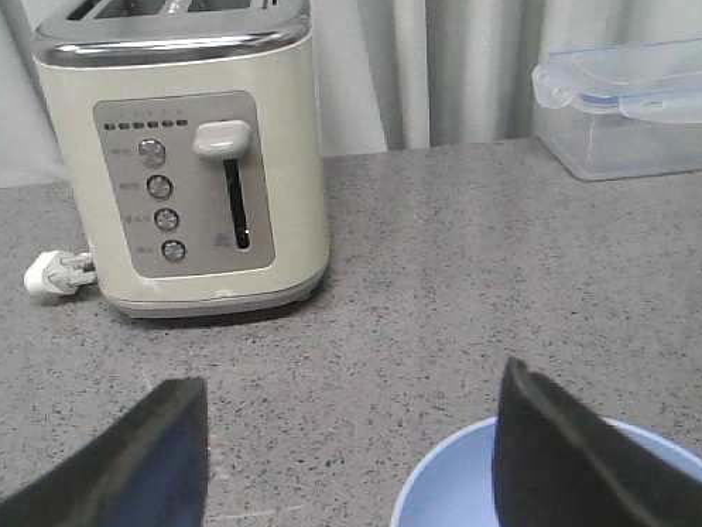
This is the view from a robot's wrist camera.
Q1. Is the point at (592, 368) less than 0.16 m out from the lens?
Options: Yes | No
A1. No

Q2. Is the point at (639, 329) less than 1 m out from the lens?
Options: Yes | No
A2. Yes

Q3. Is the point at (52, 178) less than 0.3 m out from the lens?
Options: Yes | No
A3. No

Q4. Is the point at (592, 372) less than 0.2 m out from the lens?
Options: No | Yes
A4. No

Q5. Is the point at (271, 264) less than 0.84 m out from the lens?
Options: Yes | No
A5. Yes

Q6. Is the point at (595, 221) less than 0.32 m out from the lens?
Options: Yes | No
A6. No

